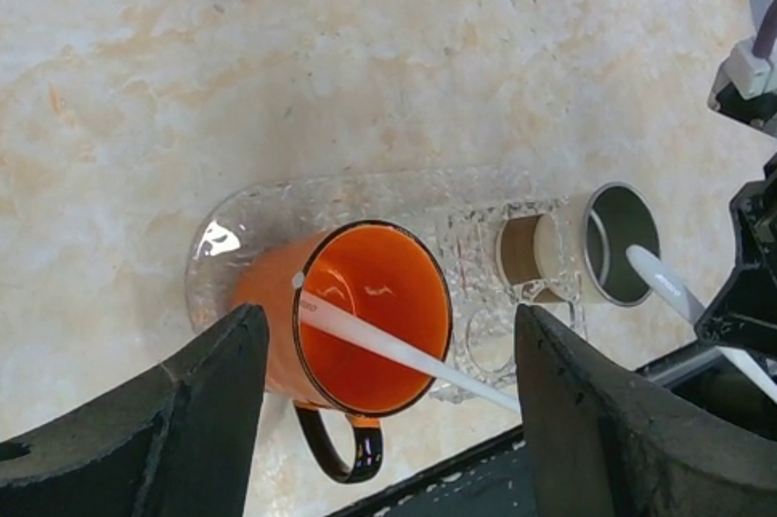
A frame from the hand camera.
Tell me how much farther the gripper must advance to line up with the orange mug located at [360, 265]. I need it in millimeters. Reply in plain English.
Depth-wise, along the approach, the orange mug located at [360, 265] lies in front of the fingers by 144 millimeters.
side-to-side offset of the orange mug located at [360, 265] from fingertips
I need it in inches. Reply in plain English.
The side-to-side move that centers the gripper on the orange mug located at [360, 265] is 0.6 inches left.
